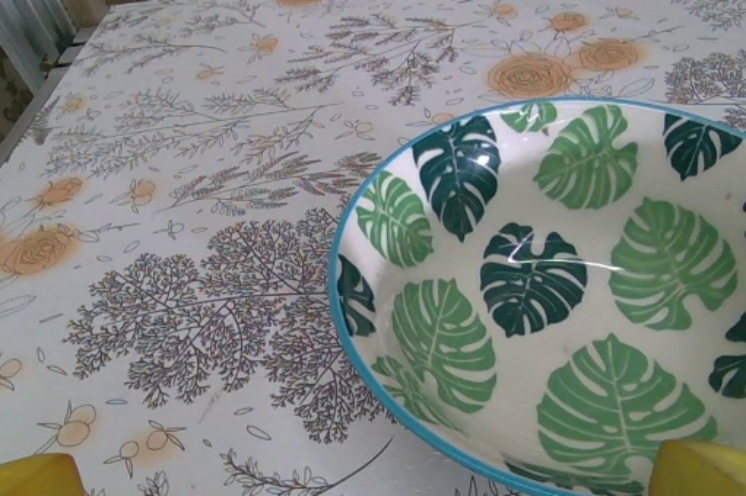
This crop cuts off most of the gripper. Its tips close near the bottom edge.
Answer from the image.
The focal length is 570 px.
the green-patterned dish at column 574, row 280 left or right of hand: right
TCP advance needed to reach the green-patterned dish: 92 millimeters
